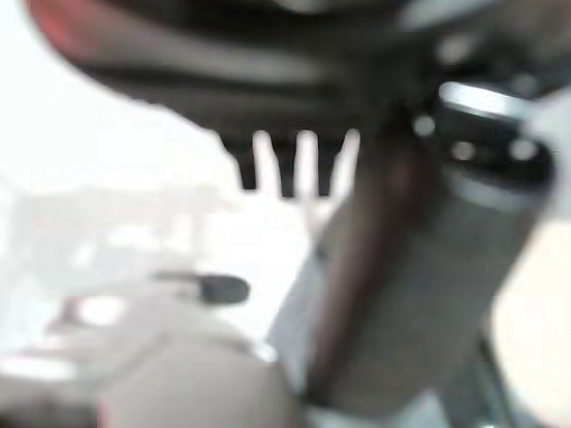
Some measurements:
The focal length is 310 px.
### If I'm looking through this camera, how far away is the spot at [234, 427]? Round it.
3 inches

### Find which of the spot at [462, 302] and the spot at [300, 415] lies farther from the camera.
The spot at [300, 415]

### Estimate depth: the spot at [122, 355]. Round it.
4 inches

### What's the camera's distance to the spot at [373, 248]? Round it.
3 inches

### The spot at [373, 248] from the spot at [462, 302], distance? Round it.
1 inch

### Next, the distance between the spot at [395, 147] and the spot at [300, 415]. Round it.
4 inches

